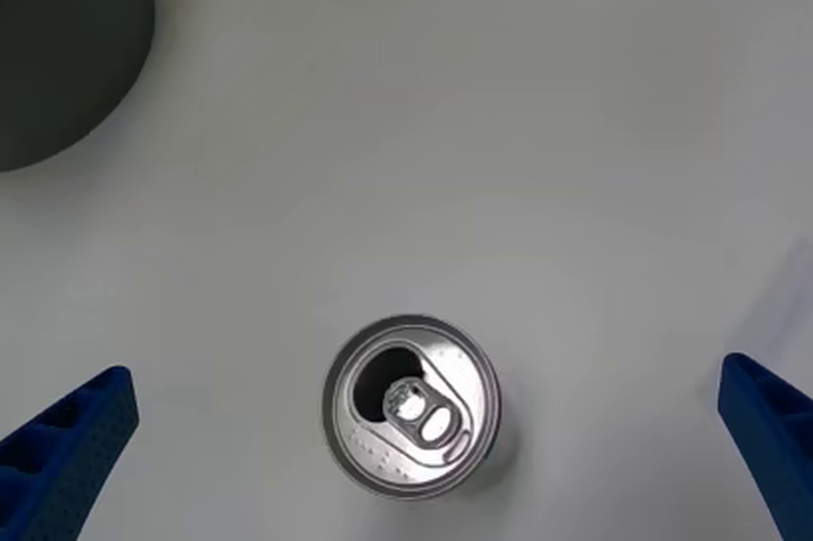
What's the minimum gripper opening that fits around the can located at (399, 405)?
around 5.2 centimeters
Say the depth of the can located at (399, 405).
around 22.7 centimeters
